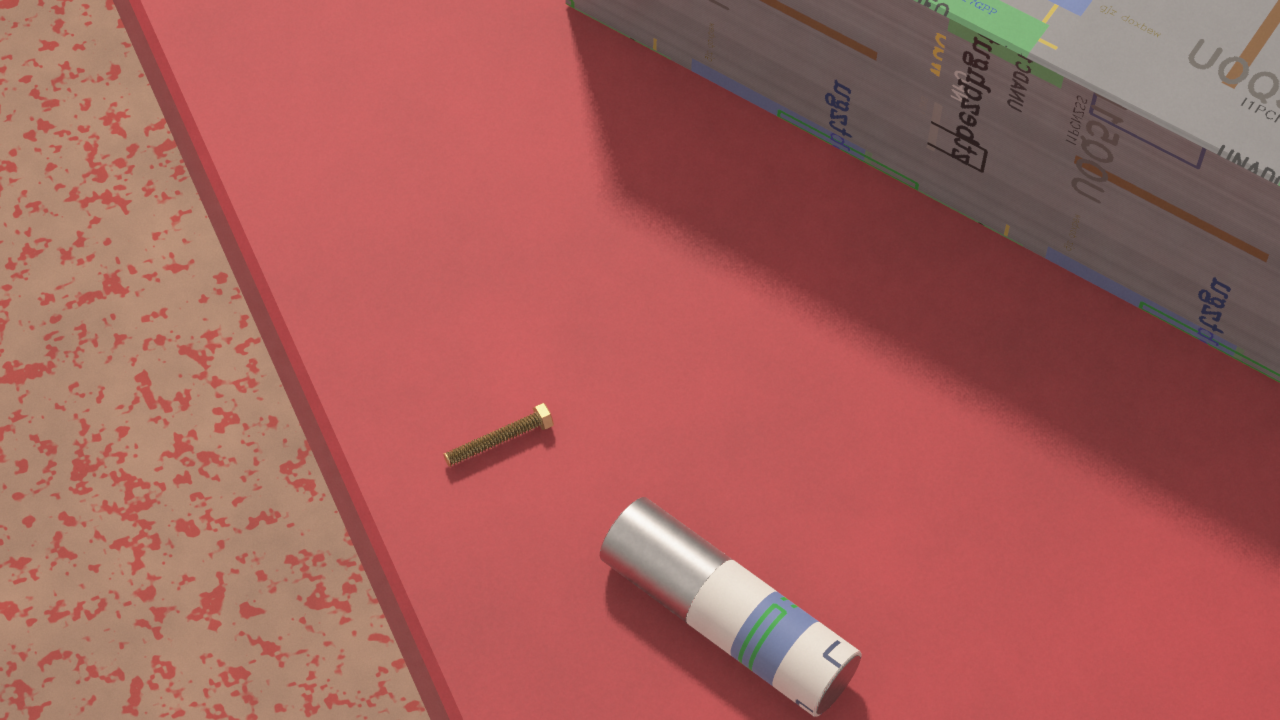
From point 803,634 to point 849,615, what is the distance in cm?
2.0

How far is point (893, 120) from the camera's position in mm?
539

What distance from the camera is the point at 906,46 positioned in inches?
20.44

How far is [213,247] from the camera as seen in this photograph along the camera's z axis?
65.24 inches

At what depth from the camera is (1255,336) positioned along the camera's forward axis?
523 millimetres

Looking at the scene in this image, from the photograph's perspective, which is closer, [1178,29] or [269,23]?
[1178,29]

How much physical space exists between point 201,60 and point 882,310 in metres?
0.152

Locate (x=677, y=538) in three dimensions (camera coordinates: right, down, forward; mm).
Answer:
(7, 32, 494)

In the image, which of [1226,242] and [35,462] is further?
[35,462]

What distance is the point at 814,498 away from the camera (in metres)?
0.515

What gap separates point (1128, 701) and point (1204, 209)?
92 mm

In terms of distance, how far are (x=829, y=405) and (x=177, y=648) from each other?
1.043 meters

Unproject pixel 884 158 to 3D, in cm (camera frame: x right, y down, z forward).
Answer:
(4.9, -4.1, 55.1)

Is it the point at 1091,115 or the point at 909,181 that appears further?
the point at 909,181

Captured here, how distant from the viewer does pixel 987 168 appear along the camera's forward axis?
20.99 inches

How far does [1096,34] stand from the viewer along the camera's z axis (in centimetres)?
50.3

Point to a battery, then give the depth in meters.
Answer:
[730,606], 0.488 meters

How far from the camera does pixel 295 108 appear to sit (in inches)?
22.12
